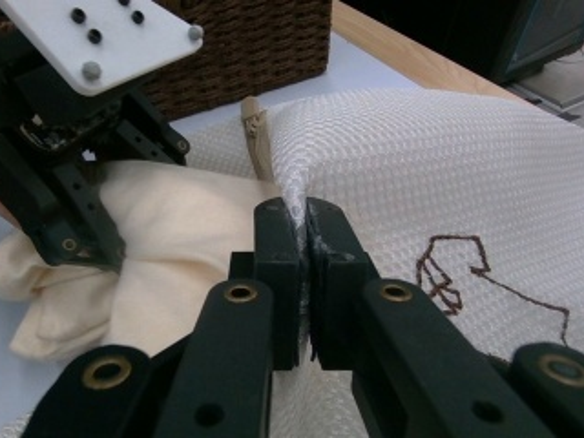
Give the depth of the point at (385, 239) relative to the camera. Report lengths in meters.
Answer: That's 0.170 m.
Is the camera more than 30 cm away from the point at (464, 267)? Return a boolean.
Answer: false
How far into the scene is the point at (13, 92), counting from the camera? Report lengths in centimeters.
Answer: Around 14.7 cm.
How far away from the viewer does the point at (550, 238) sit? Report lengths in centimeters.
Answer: The depth is 21.3 cm.
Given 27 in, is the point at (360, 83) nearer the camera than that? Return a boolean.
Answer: true
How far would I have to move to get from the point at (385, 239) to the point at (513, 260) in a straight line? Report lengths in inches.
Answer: ~3.0 in
